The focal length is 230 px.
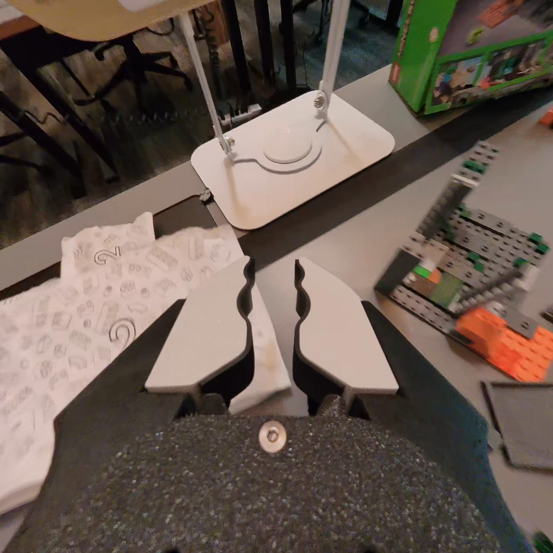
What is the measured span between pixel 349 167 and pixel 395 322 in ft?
0.604

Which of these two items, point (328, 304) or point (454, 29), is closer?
point (328, 304)

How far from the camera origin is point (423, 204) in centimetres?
24.4

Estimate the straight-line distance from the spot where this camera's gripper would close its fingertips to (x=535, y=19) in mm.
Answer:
367

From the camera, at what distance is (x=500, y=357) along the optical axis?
6.93 inches

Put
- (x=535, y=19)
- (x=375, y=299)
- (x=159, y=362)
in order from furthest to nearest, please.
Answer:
1. (x=535, y=19)
2. (x=375, y=299)
3. (x=159, y=362)

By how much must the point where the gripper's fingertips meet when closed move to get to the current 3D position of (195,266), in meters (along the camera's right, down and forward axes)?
(-0.076, 0.000, 0.077)

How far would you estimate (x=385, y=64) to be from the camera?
154.4 cm

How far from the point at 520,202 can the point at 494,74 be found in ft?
0.530

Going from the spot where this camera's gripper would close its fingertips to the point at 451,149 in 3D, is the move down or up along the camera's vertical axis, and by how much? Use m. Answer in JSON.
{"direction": "up", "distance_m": 0.138}

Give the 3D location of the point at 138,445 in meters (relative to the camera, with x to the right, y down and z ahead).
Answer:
(-0.028, 0.034, 0.047)

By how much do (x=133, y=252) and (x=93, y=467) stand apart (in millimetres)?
217

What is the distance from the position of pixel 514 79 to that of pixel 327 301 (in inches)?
14.77

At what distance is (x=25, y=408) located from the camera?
0.200m

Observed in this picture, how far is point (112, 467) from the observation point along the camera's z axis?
4.4 cm

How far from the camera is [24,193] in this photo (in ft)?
4.724

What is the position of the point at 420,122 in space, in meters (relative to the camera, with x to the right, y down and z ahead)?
(0.182, -0.194, 0.293)

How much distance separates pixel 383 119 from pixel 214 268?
0.293 m

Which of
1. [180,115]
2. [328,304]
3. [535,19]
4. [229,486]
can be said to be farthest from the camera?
[180,115]

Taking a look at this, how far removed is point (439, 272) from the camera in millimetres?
206

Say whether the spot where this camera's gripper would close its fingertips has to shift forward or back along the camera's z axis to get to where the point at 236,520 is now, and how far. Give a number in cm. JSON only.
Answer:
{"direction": "back", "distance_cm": 10.5}

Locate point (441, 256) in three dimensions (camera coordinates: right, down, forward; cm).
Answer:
(15.0, -1.8, 21.1)

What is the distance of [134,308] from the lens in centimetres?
21.6

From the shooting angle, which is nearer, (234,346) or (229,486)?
(229,486)

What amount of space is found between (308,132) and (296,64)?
6.148 feet

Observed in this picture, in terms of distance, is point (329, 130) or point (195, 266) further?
point (329, 130)

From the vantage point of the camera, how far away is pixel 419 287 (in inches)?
8.00
